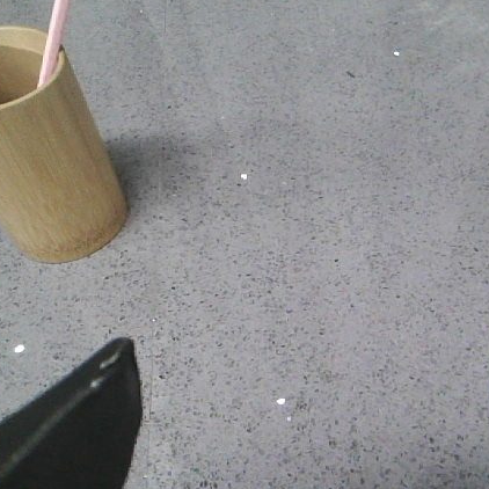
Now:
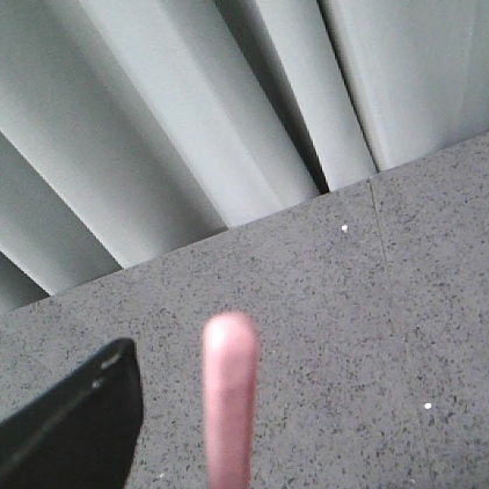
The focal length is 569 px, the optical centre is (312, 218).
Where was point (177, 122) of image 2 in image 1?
out of view
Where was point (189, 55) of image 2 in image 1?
out of view
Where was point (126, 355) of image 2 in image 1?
on the gripper
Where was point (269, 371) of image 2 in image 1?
hidden
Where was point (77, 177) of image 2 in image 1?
out of view
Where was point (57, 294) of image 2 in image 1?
out of view
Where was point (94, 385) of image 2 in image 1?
on the gripper
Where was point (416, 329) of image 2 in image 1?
[174, 67]
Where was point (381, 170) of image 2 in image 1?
out of view
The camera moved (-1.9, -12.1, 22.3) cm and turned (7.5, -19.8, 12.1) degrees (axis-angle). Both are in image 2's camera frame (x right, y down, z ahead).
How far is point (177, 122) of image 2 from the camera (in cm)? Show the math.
Match in image 1: out of view, so can't triangulate
Depth ~ 41.9 cm
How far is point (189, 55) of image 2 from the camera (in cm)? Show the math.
Match in image 1: out of view, so can't triangulate
Depth ~ 37.0 cm
